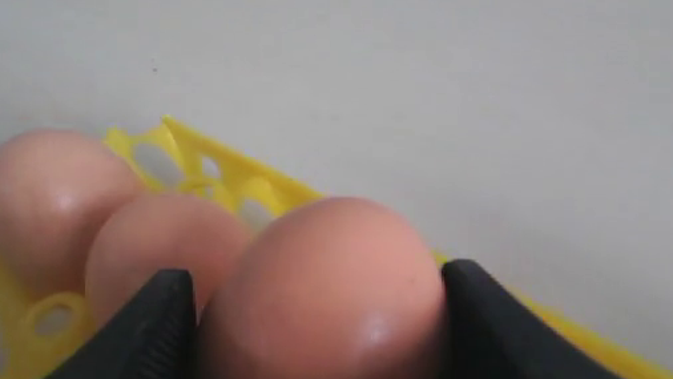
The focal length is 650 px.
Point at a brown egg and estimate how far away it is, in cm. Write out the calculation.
Pixel: (322, 337)
Edge pixels: (198, 337), (443, 337)
Apparent span = 443 - 198 = 245 px
Physical span ≈ 3.9 cm
Distance from the camera = focal length * physical span / apparent span = 650 * 3.9 / 245 = 10.3 cm
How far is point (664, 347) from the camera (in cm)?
18.7
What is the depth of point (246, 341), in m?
0.098
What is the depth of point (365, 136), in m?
0.263
